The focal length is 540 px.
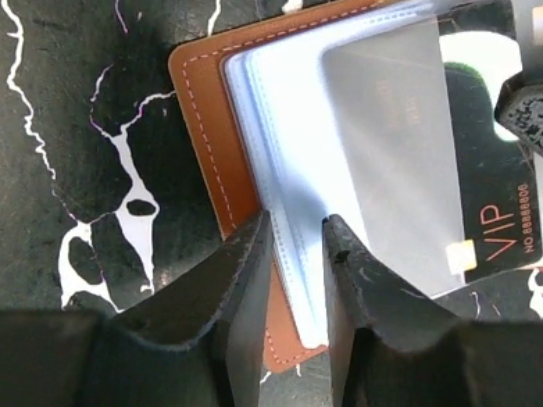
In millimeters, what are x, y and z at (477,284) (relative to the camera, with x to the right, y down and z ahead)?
(75, 29, 195)

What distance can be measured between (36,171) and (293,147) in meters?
0.064

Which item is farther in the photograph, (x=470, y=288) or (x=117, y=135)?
(x=470, y=288)

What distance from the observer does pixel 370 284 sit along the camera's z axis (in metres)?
0.094

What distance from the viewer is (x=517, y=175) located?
0.510 ft

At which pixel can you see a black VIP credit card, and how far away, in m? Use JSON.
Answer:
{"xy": [488, 167], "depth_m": 0.154}

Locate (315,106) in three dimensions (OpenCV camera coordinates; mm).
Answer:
(12, -26, 141)

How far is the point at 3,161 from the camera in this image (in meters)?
0.129

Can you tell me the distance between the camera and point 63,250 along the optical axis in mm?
142

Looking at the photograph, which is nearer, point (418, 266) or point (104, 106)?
point (104, 106)

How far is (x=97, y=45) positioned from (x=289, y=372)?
11.6 centimetres

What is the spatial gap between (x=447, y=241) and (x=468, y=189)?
0.057 feet

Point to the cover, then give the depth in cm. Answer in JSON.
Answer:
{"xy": [204, 115], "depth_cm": 13.8}

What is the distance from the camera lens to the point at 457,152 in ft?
0.499

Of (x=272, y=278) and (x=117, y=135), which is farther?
(x=272, y=278)

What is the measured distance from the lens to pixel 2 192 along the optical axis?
0.433ft

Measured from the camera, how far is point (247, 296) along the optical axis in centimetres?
9.5

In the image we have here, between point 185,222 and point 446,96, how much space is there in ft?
0.261

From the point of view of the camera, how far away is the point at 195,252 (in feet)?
0.504
